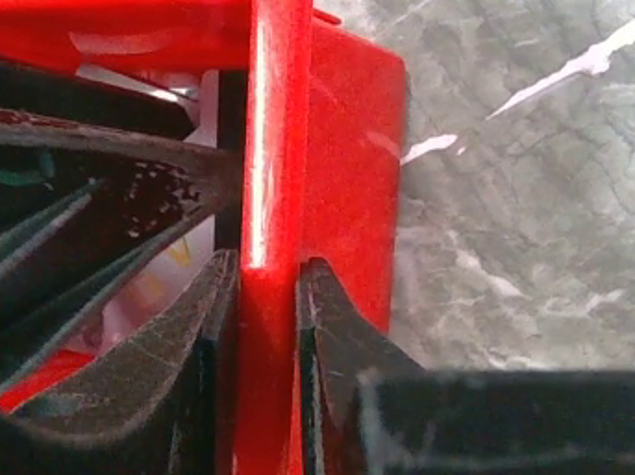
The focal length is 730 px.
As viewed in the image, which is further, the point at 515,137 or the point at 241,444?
the point at 515,137

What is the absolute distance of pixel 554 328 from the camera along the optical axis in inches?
7.27

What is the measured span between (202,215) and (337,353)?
9.6cm

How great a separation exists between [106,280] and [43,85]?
0.049 meters

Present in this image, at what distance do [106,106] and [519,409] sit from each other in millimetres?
165

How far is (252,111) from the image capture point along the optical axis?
128 mm

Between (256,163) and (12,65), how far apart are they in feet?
0.250

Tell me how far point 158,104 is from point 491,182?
0.297 ft

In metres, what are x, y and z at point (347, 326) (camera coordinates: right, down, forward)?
(0.004, 0.012, 0.104)

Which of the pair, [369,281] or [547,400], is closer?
[547,400]

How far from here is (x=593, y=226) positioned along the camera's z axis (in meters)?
0.179

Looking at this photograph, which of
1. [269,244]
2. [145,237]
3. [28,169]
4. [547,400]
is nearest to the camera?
[547,400]

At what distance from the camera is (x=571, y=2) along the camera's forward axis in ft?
0.580

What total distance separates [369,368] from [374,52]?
106 mm

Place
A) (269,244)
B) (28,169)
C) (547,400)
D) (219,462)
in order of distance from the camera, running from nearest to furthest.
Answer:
(547,400) → (219,462) → (269,244) → (28,169)

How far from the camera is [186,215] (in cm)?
17.8

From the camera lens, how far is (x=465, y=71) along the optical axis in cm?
19.0

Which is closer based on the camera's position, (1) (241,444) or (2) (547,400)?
(2) (547,400)

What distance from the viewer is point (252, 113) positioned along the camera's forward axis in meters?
0.128

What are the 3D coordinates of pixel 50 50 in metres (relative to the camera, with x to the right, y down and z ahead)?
(-0.069, -0.048, 0.182)

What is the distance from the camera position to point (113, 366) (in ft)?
0.297

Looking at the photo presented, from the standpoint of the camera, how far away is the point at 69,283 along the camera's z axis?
0.166 metres

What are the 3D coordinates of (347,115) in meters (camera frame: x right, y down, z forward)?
(0.007, -0.028, 0.163)
